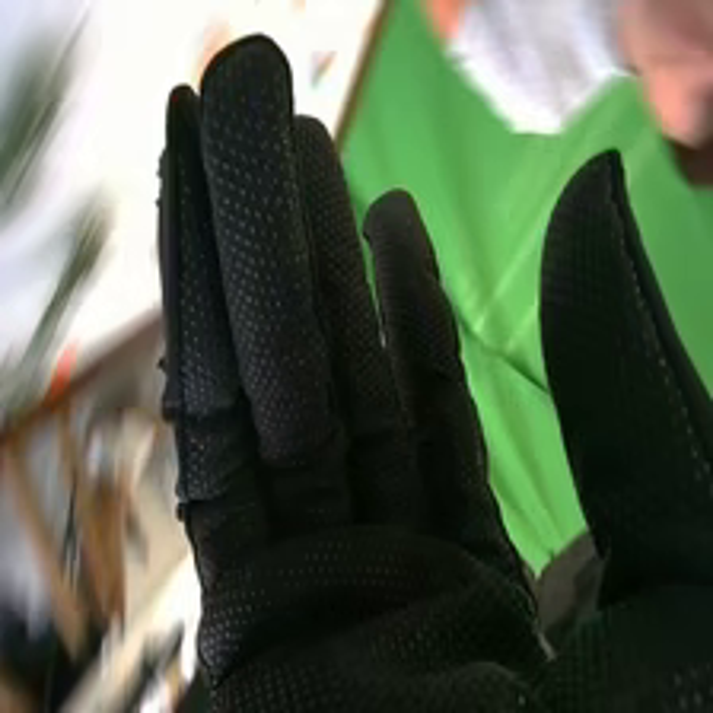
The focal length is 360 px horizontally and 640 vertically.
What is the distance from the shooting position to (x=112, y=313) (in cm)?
24.4

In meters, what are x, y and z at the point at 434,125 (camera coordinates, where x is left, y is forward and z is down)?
(-0.232, 1.119, -0.400)

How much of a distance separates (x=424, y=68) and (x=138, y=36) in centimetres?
104.6

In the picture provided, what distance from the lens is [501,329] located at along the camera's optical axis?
3.943ft

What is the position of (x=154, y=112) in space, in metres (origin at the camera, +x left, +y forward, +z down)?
(0.117, 0.202, -0.077)

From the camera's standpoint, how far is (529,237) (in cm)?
110.8

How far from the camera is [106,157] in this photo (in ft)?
0.623

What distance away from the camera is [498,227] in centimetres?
112.8

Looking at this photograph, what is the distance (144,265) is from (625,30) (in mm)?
825

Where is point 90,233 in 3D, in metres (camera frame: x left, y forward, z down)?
(0.156, 0.207, -0.039)

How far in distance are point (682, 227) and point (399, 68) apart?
0.858 m

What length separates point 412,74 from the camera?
3.626 ft

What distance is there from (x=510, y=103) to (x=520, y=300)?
0.478 metres

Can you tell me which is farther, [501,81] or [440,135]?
[440,135]

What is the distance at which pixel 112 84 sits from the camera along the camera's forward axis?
175mm

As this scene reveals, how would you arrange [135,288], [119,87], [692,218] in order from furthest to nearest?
[692,218], [135,288], [119,87]

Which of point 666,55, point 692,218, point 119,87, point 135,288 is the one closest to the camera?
point 119,87

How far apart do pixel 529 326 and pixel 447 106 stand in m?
0.479

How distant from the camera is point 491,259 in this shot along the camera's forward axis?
3.788ft

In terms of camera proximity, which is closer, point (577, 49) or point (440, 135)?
point (577, 49)

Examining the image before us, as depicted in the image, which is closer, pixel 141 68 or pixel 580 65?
pixel 141 68

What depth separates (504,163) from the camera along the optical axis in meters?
1.085

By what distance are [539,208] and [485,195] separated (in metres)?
0.160
